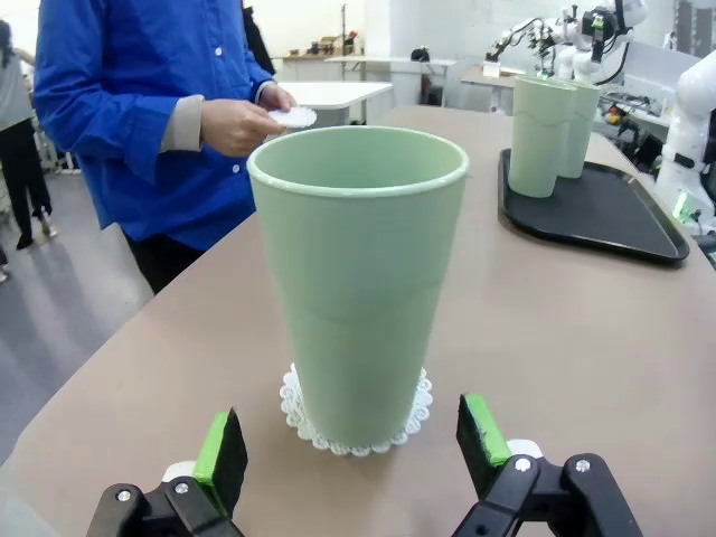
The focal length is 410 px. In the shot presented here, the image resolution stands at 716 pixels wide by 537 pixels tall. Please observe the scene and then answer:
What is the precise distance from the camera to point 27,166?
221.5 cm

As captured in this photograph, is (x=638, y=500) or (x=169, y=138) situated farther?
(x=169, y=138)

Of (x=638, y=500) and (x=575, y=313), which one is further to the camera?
(x=575, y=313)

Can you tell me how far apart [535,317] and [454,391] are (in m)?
0.112

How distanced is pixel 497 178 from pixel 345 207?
531mm

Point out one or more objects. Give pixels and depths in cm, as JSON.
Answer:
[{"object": "cup", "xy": [358, 270], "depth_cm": 13.8}]

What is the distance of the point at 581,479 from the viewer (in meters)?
0.083

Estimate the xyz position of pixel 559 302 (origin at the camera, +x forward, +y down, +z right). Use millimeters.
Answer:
(329, 24, 185)

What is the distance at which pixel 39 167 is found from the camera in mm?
2376

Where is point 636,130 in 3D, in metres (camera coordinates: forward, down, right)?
(1.878, -0.863, 1.680)

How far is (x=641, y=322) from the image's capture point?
0.299m

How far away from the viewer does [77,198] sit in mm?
3083

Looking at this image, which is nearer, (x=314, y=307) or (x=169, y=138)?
(x=314, y=307)

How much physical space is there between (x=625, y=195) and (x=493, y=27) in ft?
15.058

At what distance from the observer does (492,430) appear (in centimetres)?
11.5

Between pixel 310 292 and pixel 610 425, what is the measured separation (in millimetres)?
219

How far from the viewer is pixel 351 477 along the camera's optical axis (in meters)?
0.203

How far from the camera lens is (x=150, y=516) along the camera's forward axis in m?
0.080
